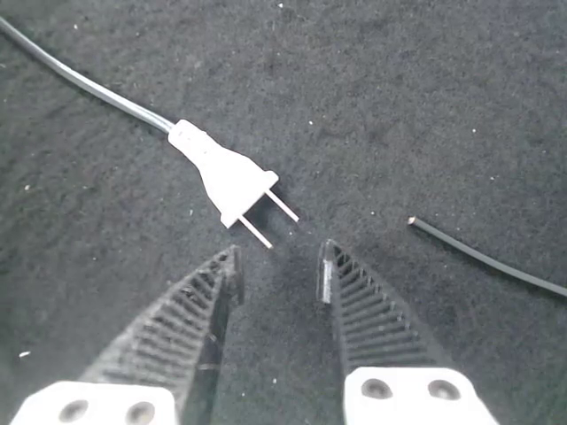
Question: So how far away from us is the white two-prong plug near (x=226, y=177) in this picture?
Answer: 13.8 cm.

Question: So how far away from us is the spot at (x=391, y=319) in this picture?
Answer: 9.6 cm.

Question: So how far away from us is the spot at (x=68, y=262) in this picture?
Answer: 14.5 cm.

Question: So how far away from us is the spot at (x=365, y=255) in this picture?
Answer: 14.2 cm.

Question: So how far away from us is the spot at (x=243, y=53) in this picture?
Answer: 14.9 cm.

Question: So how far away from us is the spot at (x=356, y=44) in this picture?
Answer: 14.8 cm.

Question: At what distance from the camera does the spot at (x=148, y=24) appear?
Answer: 15.0 cm.

